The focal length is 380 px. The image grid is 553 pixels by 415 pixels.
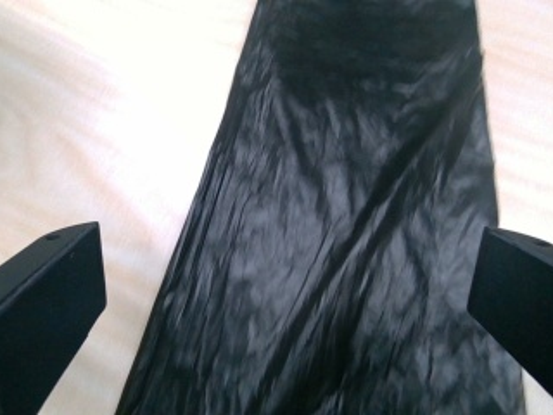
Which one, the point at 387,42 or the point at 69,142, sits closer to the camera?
the point at 69,142

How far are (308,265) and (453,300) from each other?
2.03 inches

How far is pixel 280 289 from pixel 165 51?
0.454 ft

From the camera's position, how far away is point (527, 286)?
7.6 centimetres

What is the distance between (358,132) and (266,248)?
0.234ft

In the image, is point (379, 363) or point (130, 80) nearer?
point (379, 363)

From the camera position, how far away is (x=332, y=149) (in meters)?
0.166

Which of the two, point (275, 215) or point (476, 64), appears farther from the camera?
point (476, 64)

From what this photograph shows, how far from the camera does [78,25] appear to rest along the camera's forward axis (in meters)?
0.197

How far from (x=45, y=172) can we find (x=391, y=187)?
5.65 inches

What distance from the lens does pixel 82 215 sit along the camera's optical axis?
141 mm

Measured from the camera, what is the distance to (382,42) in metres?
0.205

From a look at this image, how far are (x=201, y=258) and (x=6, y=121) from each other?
0.373 ft

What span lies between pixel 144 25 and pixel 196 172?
0.342 feet

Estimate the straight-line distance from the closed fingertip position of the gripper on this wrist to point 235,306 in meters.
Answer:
0.035

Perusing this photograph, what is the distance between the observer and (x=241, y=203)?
14.9 centimetres

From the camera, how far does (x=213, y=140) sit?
0.164m

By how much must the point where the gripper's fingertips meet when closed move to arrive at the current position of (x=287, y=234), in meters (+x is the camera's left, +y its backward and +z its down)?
(-0.004, -0.032, 0.004)

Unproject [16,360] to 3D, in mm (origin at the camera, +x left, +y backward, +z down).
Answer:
(41, -56, 24)

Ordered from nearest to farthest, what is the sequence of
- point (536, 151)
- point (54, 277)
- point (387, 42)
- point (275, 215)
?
point (54, 277) < point (275, 215) < point (536, 151) < point (387, 42)

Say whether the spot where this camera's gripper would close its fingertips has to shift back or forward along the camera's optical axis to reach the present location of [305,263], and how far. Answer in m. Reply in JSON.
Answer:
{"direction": "forward", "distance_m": 0.026}

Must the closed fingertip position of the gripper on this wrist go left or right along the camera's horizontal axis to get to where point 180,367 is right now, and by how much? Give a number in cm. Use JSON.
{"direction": "left", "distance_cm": 3.1}

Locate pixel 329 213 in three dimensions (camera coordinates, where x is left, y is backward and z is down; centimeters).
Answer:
(-2.0, -15.0, 0.2)

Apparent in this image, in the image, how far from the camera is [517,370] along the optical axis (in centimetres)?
12.5

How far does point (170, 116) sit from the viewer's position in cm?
16.9

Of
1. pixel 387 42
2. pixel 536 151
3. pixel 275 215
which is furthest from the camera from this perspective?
pixel 387 42

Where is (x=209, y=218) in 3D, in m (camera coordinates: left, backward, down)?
(0.026, -0.144, 0.004)
